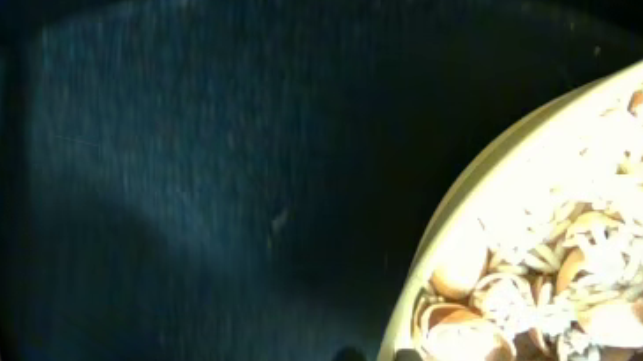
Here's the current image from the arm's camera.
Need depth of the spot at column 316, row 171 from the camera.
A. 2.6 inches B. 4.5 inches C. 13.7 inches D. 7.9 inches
B.
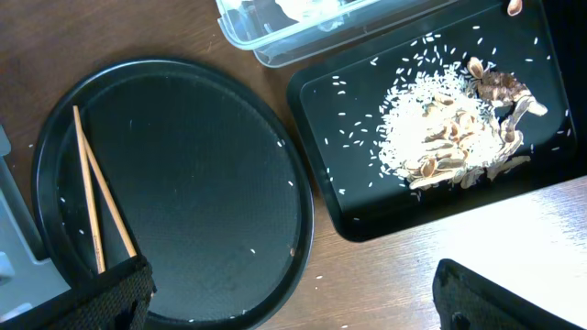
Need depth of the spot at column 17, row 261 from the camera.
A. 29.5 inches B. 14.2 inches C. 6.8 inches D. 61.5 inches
B.
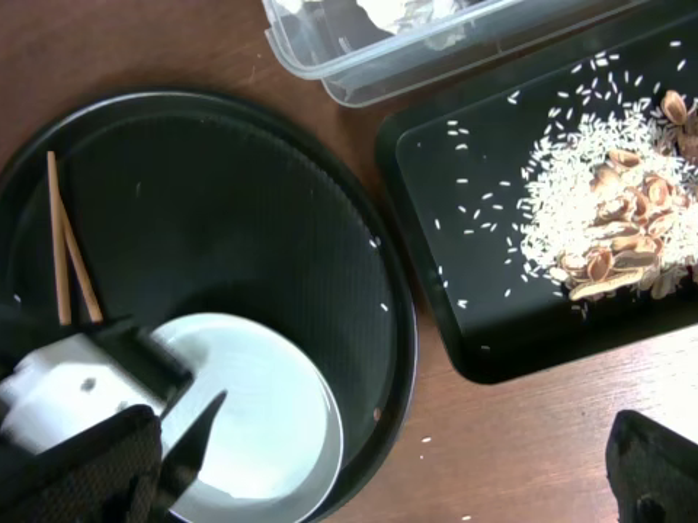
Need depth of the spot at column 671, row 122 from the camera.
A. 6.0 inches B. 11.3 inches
B.
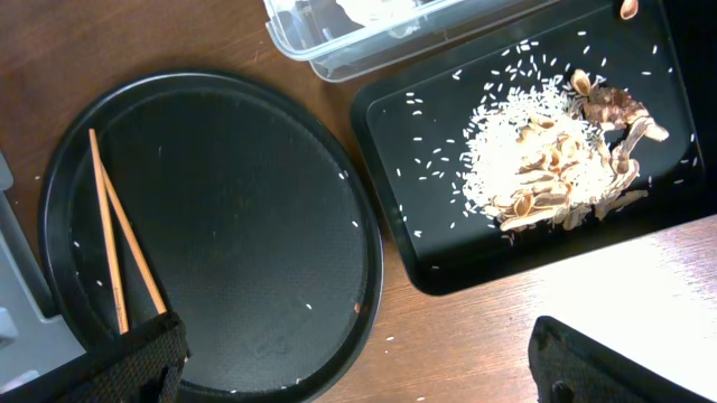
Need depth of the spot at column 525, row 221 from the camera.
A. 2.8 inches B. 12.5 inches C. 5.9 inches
B.
